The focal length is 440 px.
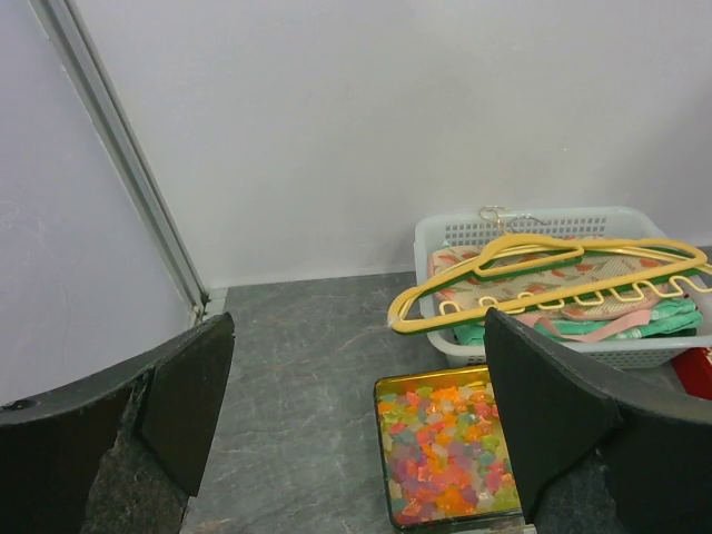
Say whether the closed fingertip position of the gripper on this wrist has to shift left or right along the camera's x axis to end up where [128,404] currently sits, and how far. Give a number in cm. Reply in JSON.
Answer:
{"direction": "left", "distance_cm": 4.4}

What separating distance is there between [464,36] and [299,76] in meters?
0.208

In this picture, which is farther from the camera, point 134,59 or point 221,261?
point 221,261

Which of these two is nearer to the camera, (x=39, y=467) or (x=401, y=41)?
(x=39, y=467)

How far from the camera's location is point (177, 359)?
0.105 meters

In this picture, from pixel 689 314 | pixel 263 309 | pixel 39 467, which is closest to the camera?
pixel 39 467

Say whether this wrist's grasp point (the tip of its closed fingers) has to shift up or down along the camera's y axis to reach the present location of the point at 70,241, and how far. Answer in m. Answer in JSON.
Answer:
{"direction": "up", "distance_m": 0.048}

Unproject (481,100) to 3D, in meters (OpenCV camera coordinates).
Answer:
(0.157, -0.223, 0.576)

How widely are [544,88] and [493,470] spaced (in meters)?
0.480

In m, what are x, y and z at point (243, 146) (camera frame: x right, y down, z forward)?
(-0.166, -0.170, 0.606)

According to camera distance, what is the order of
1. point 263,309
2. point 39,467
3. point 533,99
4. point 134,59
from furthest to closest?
1. point 263,309
2. point 533,99
3. point 134,59
4. point 39,467

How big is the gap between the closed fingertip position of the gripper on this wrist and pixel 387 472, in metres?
0.401

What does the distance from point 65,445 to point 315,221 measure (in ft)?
2.083

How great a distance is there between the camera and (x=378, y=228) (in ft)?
2.312

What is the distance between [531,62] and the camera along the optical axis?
54.8 cm

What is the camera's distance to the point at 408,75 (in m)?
0.552

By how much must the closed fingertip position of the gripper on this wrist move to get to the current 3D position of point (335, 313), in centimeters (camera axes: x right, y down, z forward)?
(-4.1, 5.2, 54.5)

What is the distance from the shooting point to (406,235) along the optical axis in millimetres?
715

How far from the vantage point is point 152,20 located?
1.642ft

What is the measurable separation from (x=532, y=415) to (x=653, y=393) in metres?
0.032

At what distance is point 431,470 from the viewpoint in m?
0.486

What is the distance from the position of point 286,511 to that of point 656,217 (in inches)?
27.89

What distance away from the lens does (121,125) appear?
22.19 inches

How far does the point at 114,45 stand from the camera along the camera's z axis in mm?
515

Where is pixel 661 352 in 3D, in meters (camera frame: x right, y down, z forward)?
(0.358, 0.100, 0.517)

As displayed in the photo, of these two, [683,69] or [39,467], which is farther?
[683,69]

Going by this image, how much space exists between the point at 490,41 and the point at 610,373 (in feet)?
1.773
